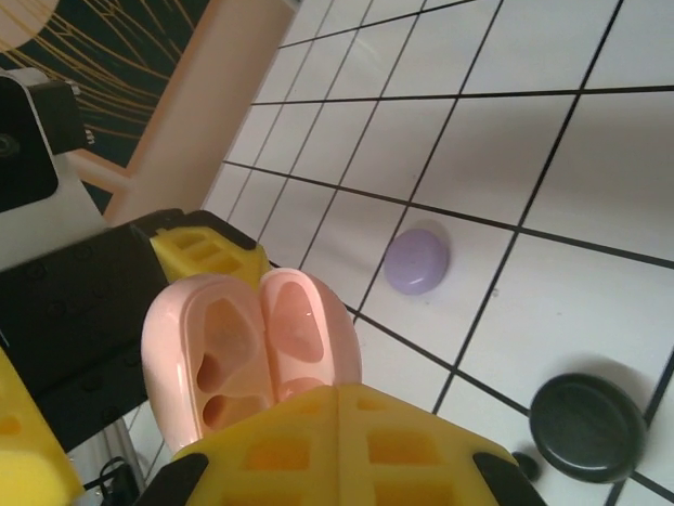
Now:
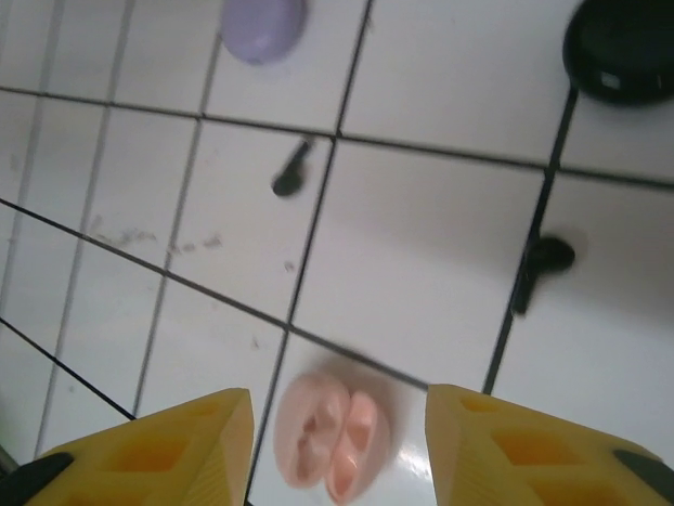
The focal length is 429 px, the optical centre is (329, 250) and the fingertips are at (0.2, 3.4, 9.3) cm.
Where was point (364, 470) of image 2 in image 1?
out of view
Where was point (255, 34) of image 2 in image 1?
[407, 276]
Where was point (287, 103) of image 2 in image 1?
[422, 329]
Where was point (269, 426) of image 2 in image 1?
out of view
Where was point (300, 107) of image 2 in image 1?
[431, 337]
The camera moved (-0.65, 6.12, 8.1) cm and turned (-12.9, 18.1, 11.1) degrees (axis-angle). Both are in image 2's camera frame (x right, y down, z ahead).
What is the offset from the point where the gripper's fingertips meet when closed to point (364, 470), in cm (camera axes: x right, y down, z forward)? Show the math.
Match in image 1: out of view, so can't triangulate
Depth ≈ 18.4 cm
Right of the camera = (x - centre x) × depth / focal length = (364 - 329) × 18.4 / 429 = 1.5 cm
Down from the camera = (y - centre y) × depth / focal length = (470 - 250) × 18.4 / 429 = 9.4 cm
Offset = (right, down, depth) - fingertips = (1.5, 9.4, 18.4) - (0.2, 3.4, 9.3) = (1.3, 6.0, 9.1) cm
If I closed now, would that point be between the fingertips? no
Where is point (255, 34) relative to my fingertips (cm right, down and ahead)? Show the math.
Match in image 1: (407, 276)
Lens distortion: small
Corrected for the turn = (407, 276) rotated by (12.9, -18.1, -11.1) degrees = (265, 176)
Parallax in y = 176 - 34 = 142 px
Pixels from centre = 176 - 250 = -74 px
Depth = (focal length × move down - pixels from centre × move ahead) / parallax = (429 × 6.12 - (-74) × 8.1) / 142 = (2625.48 - (-599.4)) / 142 = 3224.88 / 142 = 22.7 cm
Right of the camera = (x - centre x) × depth / focal length = (255 - 329) × 22.7 / 429 = -3.9 cm
Down from the camera = (y - centre y) × depth / focal length = (34 - 250) × 22.7 / 429 = -11.4 cm
Offset = (right, down, depth) - fingertips = (-3.9, -11.4, 22.7) - (0.2, 3.4, 9.3) = (-4.1, -14.8, 13.4) cm
If I closed now, would that point be between the fingertips? no
